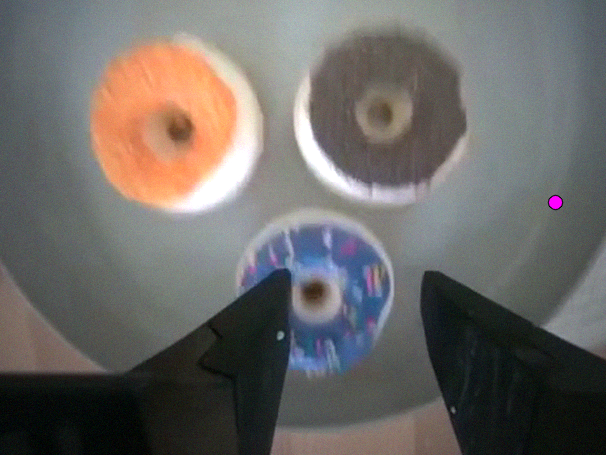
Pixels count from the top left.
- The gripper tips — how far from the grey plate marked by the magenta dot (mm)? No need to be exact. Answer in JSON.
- {"value_mm": 74}
